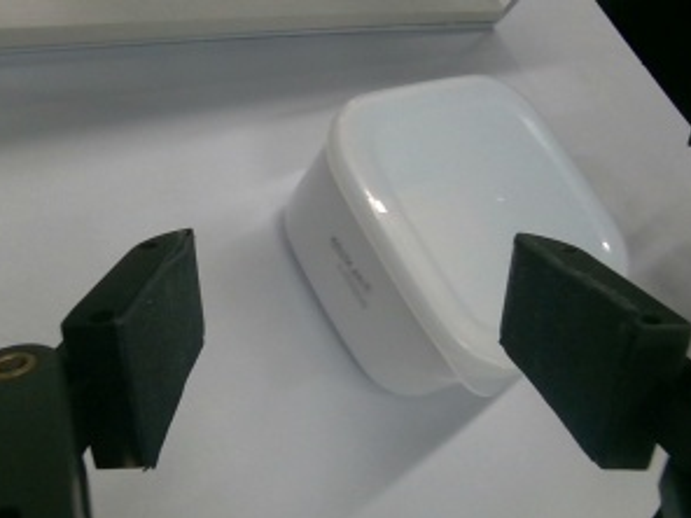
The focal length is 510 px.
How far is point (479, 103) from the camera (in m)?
0.22
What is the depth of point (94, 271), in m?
0.18
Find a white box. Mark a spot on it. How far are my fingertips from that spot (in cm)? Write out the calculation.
Where the fingertips would meet: pixel (365, 309), depth ≈ 11.2 cm
White box: pixel (461, 220), depth ≈ 18.1 cm
Forward = object depth − fingertip depth = 18.1 − 11.2 = 6.9 cm
Right of the fingertips ≈ 4.1 cm
Down from the fingertips ≈ -2.8 cm
Straight-line distance = √(forward² + right² + down²) = √(6.9² + 4.1² + (-2.8)²) = 8.5 cm
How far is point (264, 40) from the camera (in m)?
0.27
